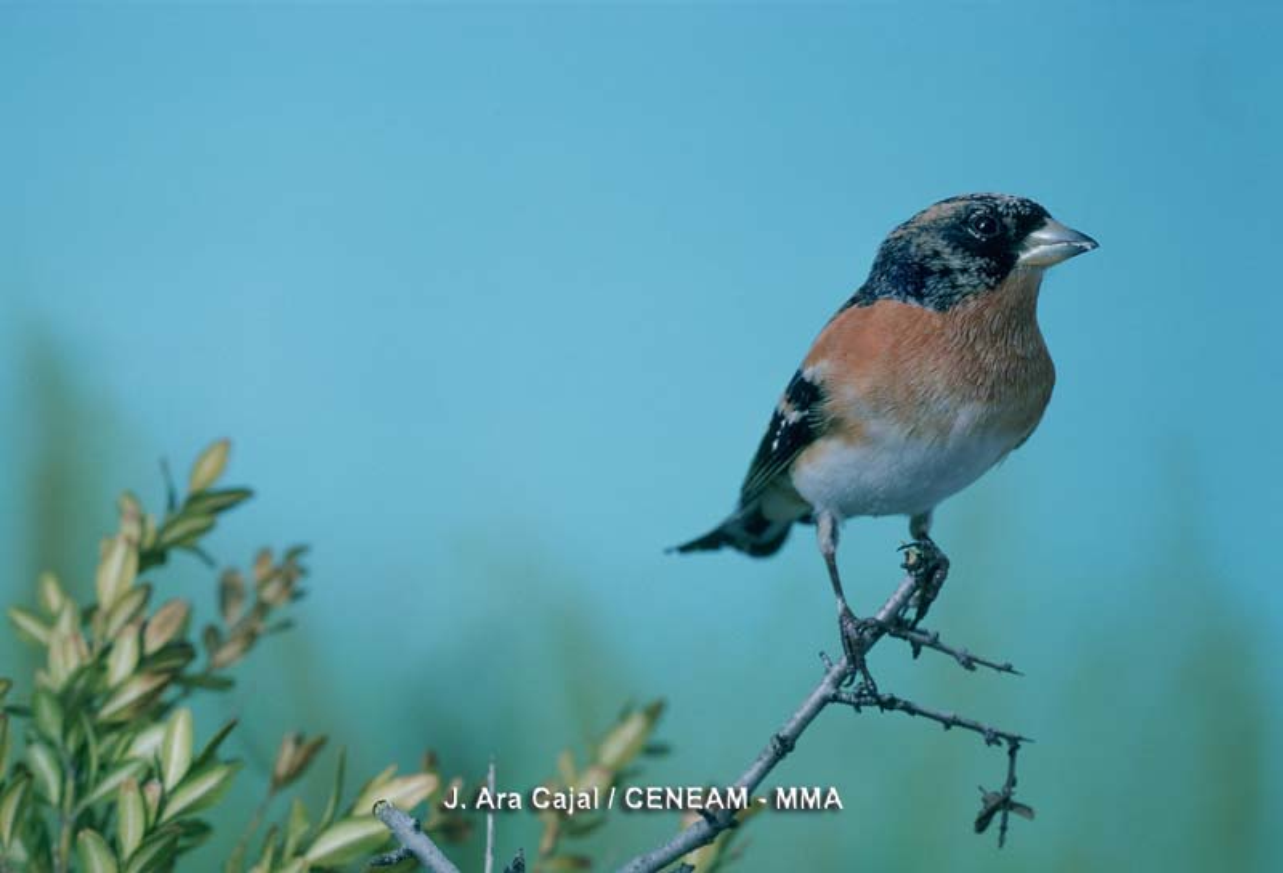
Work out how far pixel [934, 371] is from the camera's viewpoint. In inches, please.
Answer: 19.3 inches
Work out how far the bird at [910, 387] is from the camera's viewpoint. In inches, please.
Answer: 19.4 inches
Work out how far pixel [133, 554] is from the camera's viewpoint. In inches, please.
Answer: 20.3 inches
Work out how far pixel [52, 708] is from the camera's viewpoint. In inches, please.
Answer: 18.7 inches
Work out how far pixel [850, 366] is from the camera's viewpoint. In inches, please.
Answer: 20.0 inches
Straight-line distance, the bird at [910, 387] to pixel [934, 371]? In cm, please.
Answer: 0.7 centimeters
